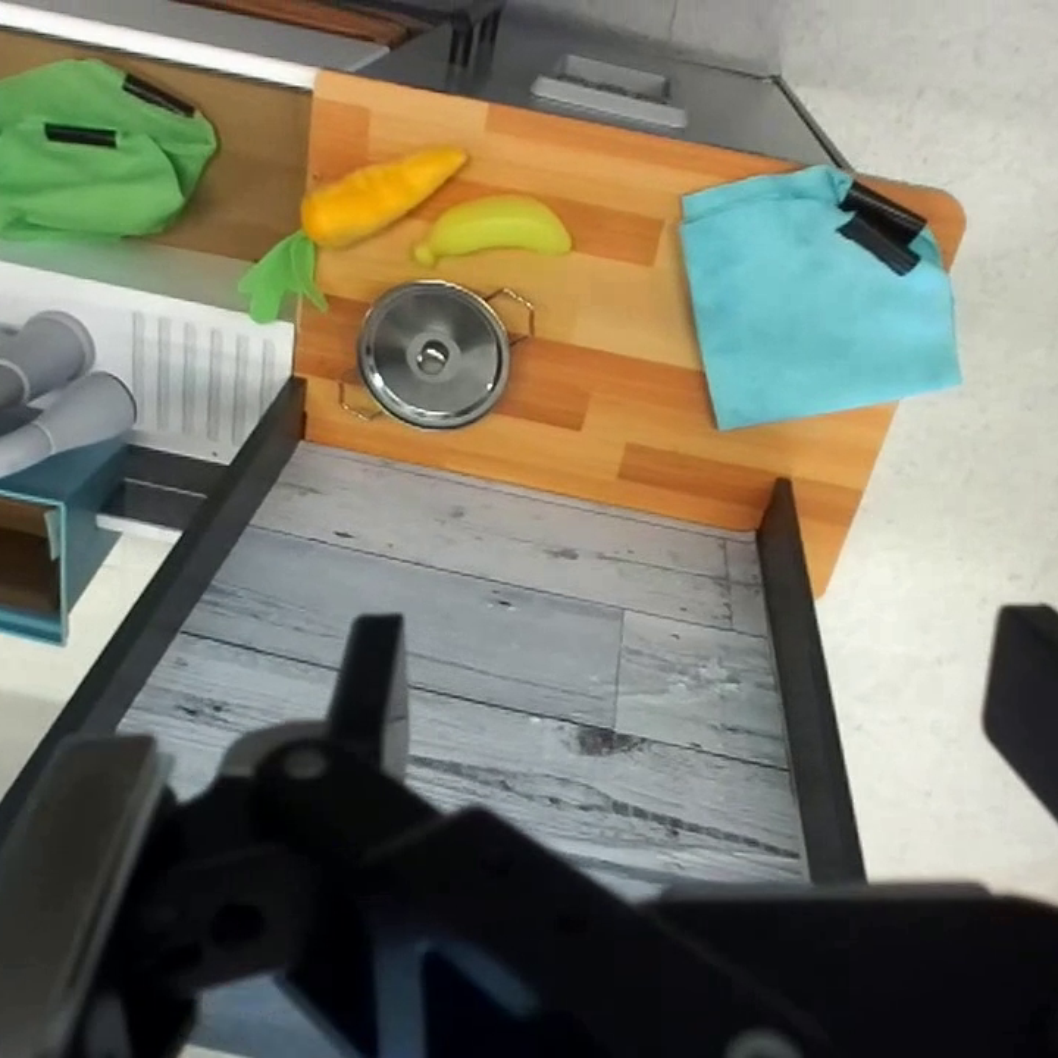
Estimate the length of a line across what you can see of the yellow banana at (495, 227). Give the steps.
Actual size ≈ 8.4 cm
Endpoints: (427, 234), (562, 222)
Apparent size = √((562 - 427)² + (234 - 222)²) = 136 px
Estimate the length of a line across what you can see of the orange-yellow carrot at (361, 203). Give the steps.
Actual size ≈ 10.9 cm
Endpoints: (304, 230), (467, 155)
Apparent size = √((467 - 304)² + (230 - 155)²) = 179 px
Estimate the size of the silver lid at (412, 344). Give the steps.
Actual size ≈ 9.9 cm
Endpoints: (364, 320), (502, 389)
Apparent size = √((502 - 364)² + (389 - 320)²) = 154 px
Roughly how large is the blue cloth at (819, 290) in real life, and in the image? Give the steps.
Actual size ≈ 14.4 cm
Endpoints: (694, 311), (942, 270)
Apparent size = √((942 - 694)² + (311 - 270)²) = 251 px
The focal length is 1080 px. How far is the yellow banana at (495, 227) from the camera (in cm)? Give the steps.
Depth = focal length · actual size / apparent size = 1080 · 8.4 / 136 = 66.7 cm
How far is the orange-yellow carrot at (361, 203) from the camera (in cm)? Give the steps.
Depth = focal length · actual size / apparent size = 1080 · 10.9 / 179 = 65.8 cm
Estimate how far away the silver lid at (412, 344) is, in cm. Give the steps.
Depth = focal length · actual size / apparent size = 1080 · 9.9 / 154 = 69.4 cm
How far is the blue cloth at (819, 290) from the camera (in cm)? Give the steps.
Depth = focal length · actual size / apparent size = 1080 · 14.4 / 251 = 62.0 cm
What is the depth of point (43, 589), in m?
0.698
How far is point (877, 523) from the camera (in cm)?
134.6
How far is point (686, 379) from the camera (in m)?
0.709
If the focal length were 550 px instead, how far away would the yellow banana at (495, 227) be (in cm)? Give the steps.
Depth = focal length · actual size / apparent size = 550 · 8.4 / 136 = 34.0 cm
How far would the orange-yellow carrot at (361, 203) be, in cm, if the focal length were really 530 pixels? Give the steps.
Depth = focal length · actual size / apparent size = 530 · 10.9 / 179 = 32.3 cm
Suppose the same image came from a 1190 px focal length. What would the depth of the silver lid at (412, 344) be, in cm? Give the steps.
Depth = focal length · actual size / apparent size = 1190 · 9.9 / 154 = 76.5 cm
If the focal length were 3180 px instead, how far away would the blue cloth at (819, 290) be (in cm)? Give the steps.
Depth = focal length · actual size / apparent size = 3180 · 14.4 / 251 = 182.4 cm
